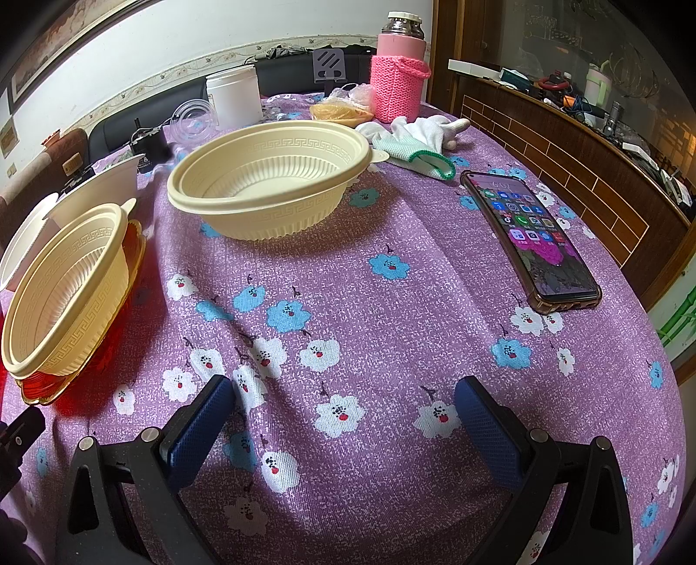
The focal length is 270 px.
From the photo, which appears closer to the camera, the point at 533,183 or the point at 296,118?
the point at 533,183

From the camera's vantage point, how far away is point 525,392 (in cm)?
10.6

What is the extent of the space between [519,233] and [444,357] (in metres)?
0.122

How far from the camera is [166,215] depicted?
6.68 inches

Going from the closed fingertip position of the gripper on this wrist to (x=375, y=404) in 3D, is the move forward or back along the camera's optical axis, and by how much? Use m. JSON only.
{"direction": "back", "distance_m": 0.021}

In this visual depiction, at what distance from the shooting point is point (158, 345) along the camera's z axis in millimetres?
123

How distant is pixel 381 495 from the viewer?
0.084m

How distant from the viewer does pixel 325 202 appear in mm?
148

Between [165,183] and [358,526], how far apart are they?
309 mm

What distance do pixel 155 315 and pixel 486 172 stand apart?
12.67 inches

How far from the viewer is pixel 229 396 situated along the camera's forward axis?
0.098m

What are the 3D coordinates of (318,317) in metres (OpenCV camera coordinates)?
(-0.013, 0.009, 0.134)

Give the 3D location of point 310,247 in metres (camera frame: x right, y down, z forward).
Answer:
(-0.021, -0.033, 0.164)

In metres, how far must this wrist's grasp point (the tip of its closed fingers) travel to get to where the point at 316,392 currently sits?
0.022

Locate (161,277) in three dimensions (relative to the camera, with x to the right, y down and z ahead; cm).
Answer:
(-11.0, -1.4, 13.5)

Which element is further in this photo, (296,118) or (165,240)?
(296,118)

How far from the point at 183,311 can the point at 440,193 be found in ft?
0.690

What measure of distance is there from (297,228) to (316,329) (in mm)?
68

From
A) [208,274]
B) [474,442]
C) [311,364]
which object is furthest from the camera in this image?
[208,274]

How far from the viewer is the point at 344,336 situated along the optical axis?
5.03 inches

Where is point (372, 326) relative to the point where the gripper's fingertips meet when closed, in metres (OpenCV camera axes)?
(0.013, -0.024, 0.002)

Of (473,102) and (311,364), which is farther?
(473,102)

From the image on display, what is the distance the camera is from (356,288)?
14.5 centimetres

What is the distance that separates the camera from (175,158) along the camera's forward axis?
26.8 centimetres

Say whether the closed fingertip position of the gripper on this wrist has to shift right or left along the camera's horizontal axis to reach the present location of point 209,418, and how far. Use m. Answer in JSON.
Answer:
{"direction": "left", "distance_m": 0.050}

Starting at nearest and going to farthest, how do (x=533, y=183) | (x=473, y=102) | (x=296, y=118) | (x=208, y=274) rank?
(x=208, y=274), (x=533, y=183), (x=296, y=118), (x=473, y=102)

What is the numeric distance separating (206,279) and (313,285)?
6.7 cm
